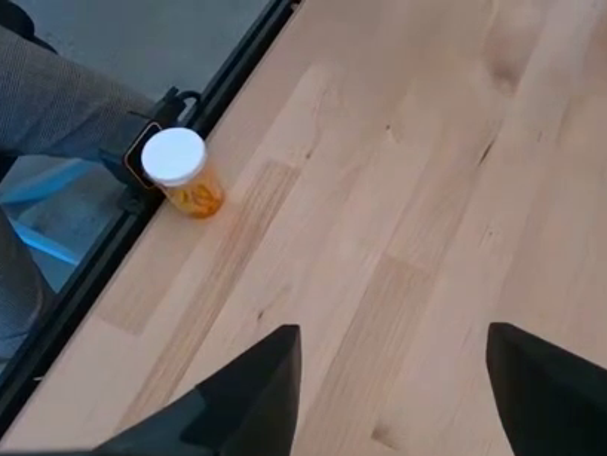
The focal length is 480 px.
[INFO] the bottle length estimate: 8 cm
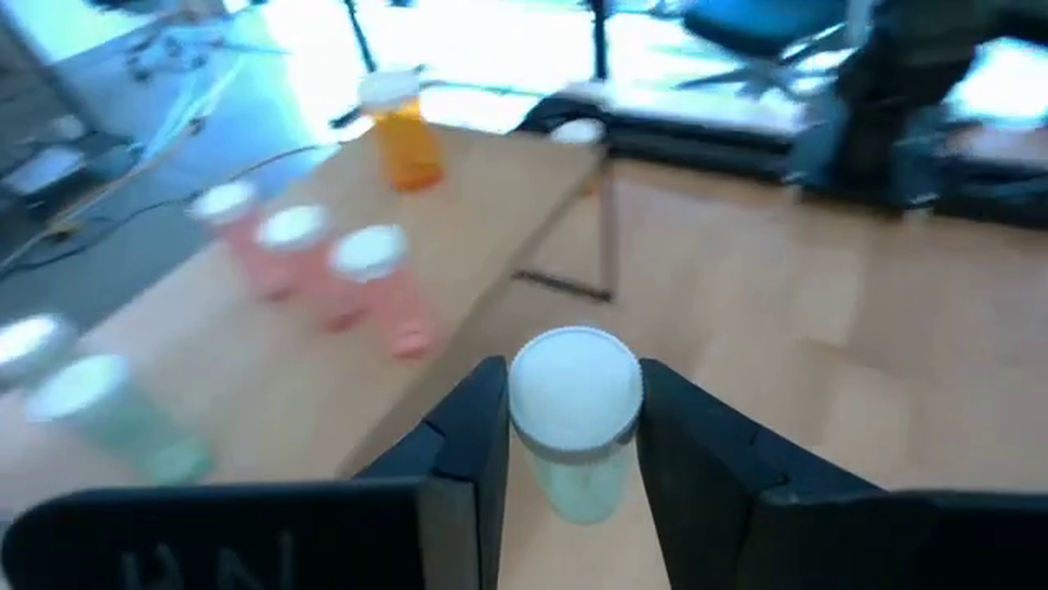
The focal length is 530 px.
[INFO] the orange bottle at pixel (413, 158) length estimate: 7 cm
